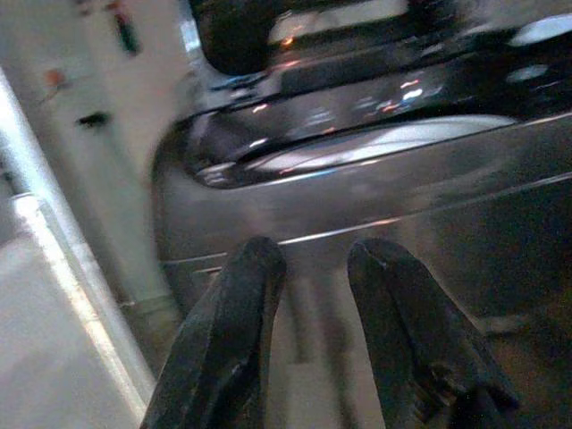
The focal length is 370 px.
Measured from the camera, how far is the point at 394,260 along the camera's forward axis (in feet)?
0.261

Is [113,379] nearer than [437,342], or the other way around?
[437,342]

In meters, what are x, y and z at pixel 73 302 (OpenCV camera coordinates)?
(-0.172, 0.071, 0.289)

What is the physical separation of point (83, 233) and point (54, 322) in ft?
0.239

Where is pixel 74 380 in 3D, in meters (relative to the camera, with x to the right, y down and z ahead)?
(-0.165, 0.128, 0.279)

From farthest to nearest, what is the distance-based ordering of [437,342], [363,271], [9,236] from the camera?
[9,236], [363,271], [437,342]

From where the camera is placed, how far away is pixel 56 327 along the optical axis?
0.271 metres

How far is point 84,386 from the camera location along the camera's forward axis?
286mm

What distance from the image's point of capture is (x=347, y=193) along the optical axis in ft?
0.891

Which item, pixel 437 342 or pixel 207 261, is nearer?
pixel 437 342

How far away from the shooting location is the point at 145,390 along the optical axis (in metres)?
0.334

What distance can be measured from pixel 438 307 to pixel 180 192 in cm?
22.8

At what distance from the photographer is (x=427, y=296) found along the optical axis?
0.069m

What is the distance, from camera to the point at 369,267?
85mm

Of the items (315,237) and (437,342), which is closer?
(437,342)

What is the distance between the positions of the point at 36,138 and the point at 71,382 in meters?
0.190

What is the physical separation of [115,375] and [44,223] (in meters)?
0.143

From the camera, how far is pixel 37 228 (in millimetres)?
271

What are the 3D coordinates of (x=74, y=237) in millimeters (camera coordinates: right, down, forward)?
(-175, 19, 295)

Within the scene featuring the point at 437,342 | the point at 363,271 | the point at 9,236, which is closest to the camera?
the point at 437,342

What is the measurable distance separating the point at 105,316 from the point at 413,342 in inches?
12.22

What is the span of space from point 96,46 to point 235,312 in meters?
1.000

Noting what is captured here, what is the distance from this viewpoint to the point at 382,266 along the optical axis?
3.10 inches
